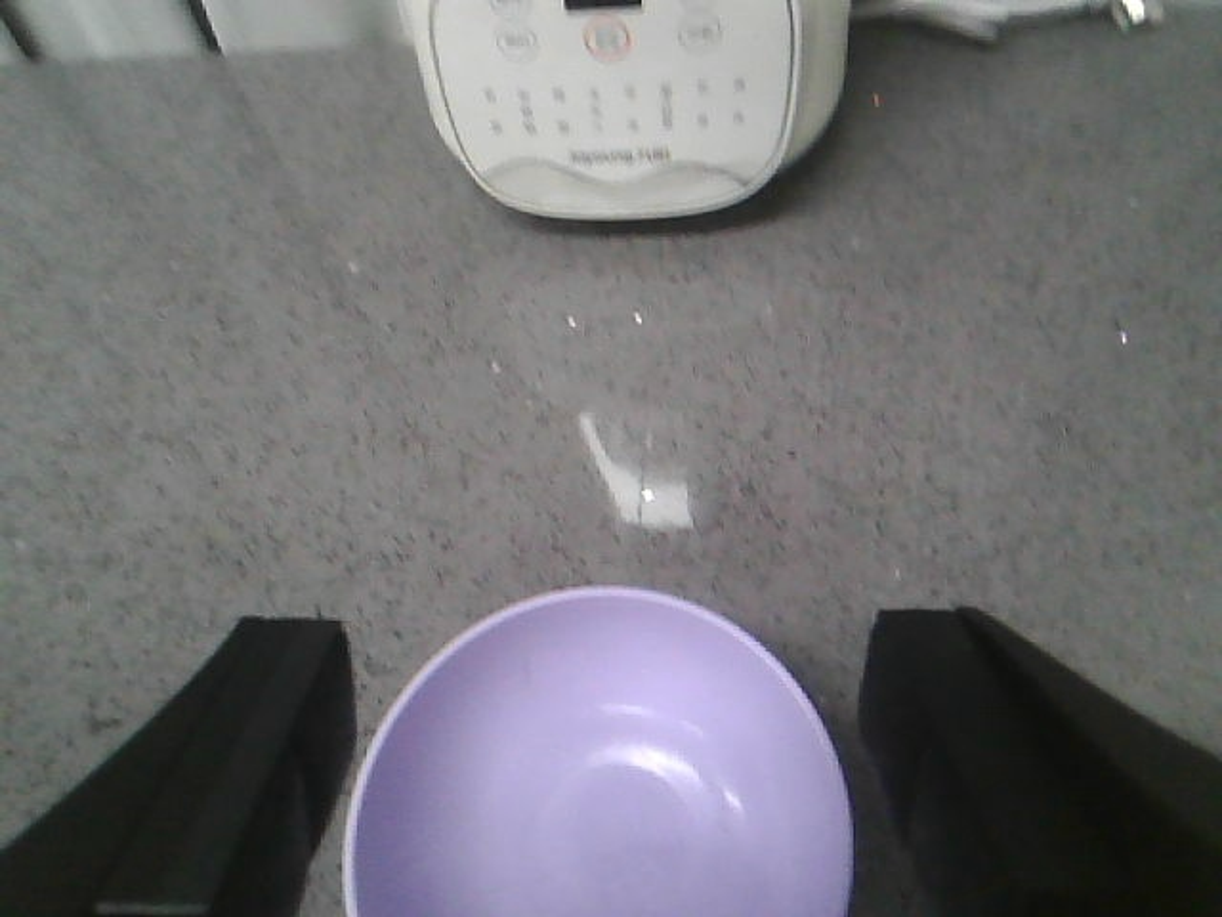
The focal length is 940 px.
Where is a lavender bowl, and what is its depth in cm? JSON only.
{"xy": [604, 753], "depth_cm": 29.8}
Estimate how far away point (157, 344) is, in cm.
43.9
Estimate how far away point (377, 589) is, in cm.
35.6
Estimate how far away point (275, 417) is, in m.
0.408
